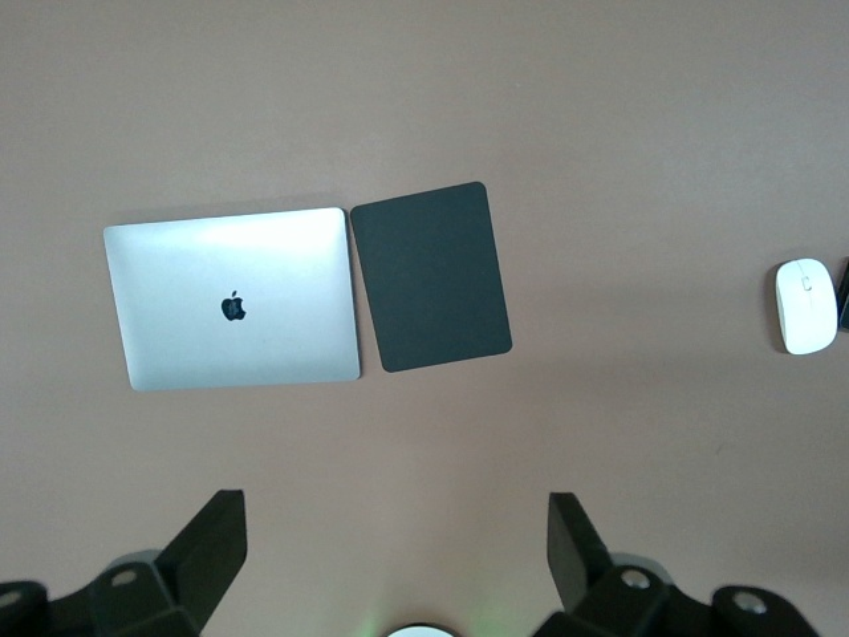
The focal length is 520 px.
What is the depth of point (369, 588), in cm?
70.6
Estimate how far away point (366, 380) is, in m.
0.65
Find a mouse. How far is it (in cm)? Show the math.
Position in the image: (805, 297)
Edges: (801, 259), (813, 352)
Span in pixels = √((813 - 801)² + (352 - 259)²) = 94 px
True span ≈ 11.1 cm
Depth = focal length × true span / span in pixels = 520 × 11.1 / 94 = 61.4 cm
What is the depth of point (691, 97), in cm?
57.2
